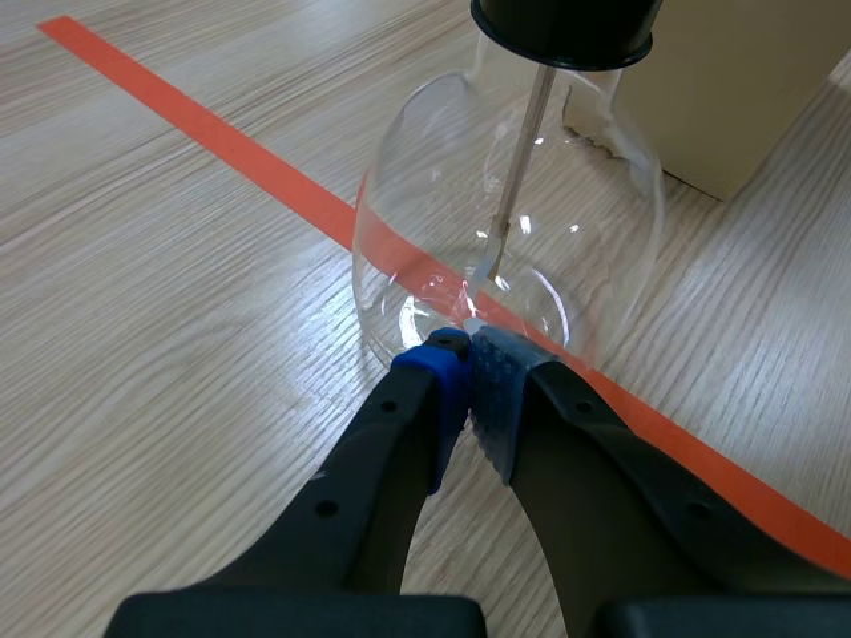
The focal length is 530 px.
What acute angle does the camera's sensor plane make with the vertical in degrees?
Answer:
55°
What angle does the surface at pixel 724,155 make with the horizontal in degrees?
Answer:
90°
